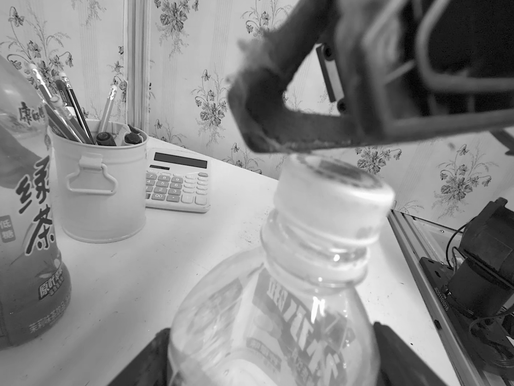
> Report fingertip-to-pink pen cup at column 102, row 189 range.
0.263 metres
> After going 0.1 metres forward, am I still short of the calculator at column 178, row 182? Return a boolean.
true
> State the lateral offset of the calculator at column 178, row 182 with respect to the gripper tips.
0.173 metres to the left
